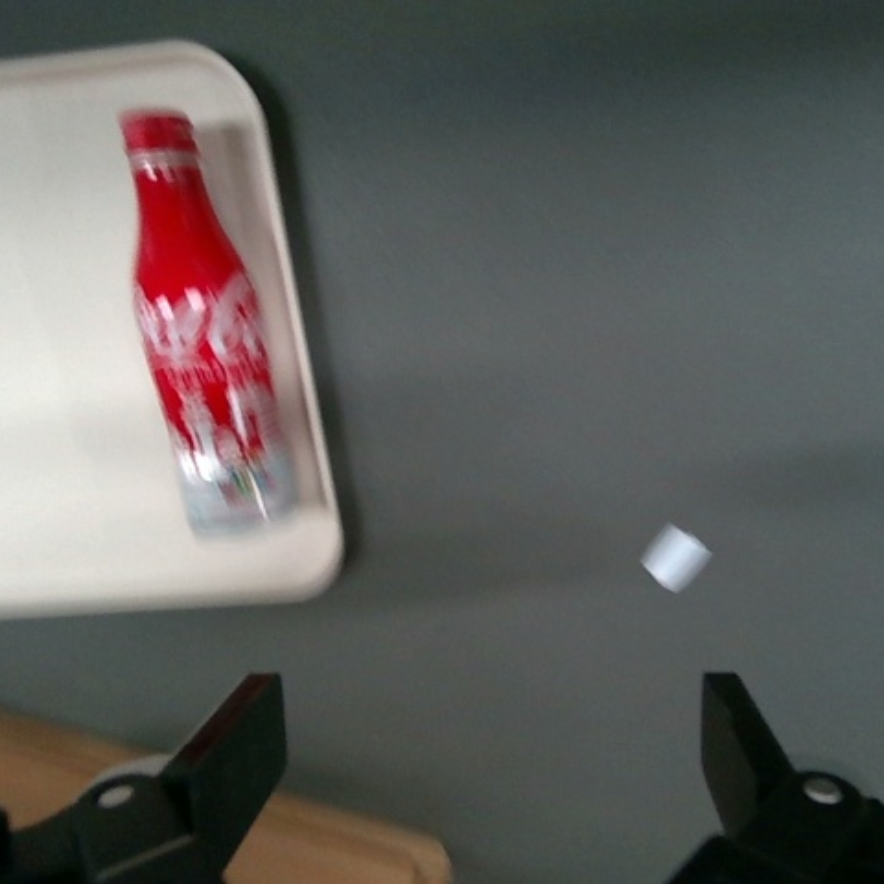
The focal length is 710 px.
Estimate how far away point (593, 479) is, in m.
0.36
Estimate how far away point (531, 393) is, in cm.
35.4
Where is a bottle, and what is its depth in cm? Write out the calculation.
Location: (203, 367)
Edge pixels: (155, 111), (242, 527)
Apparent size = √((242 - 155)² + (527 - 111)²) = 425 px
True size ≈ 18.8 cm
Depth = focal length · true size / apparent size = 710 · 18.8 / 425 = 31.4 cm
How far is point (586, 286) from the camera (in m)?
0.34
